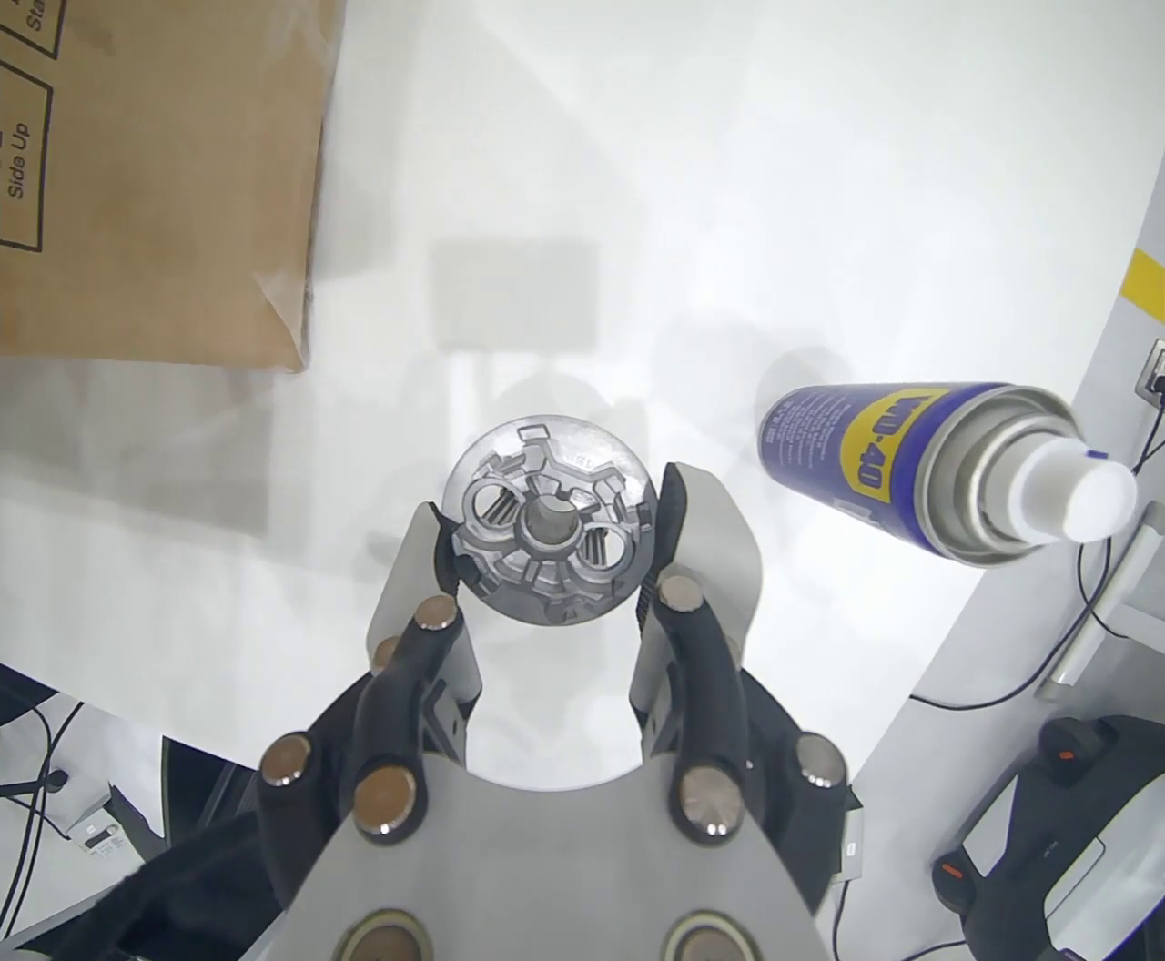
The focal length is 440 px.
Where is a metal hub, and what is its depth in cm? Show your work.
Location: (545, 556)
Edge pixels: (524, 418), (580, 624)
Apparent span = √((580 - 524)² + (624 - 418)²) = 213 px
Physical span ≈ 5.6 cm
Distance = focal length × physical span / apparent span = 440 × 5.6 / 213 = 11.6 cm
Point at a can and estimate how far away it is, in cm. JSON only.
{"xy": [874, 464], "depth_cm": 11.6}
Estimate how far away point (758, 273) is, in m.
0.18
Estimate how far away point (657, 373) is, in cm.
19.0
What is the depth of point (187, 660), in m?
0.24
